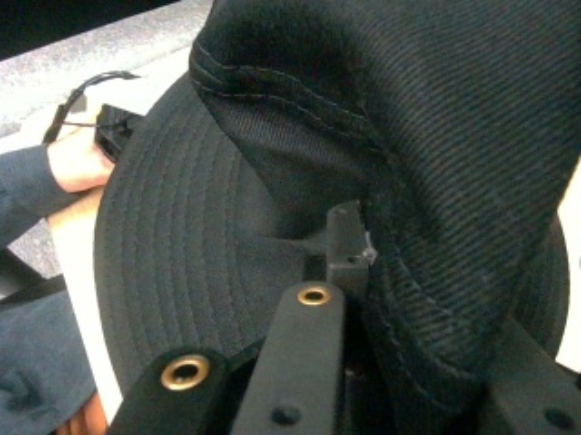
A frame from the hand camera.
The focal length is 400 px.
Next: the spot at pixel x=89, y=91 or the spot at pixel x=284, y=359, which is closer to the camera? The spot at pixel x=284, y=359, it seems.
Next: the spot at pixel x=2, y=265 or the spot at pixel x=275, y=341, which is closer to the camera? The spot at pixel x=275, y=341, it seems.
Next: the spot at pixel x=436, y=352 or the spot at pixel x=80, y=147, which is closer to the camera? The spot at pixel x=436, y=352, it seems.
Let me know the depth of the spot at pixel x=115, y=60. It's roughly 141.4 centimeters from the lens.
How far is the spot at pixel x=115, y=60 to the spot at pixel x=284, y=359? That's roughly 158.5 centimeters.
